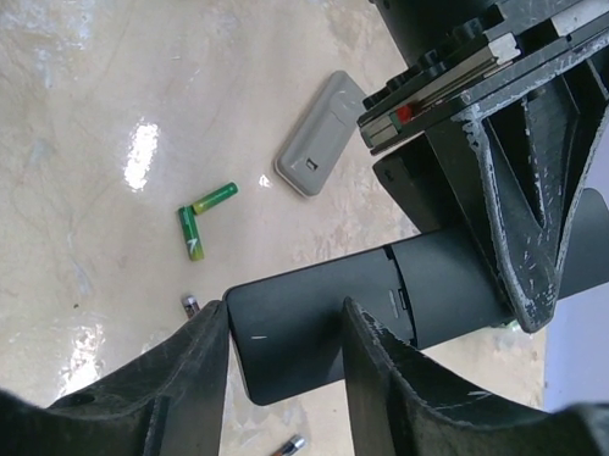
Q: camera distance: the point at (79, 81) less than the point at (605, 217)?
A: No.
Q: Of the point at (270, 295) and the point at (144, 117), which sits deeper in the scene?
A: point at (144, 117)
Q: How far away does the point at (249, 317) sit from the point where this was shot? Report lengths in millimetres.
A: 145
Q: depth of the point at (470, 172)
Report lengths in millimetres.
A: 152
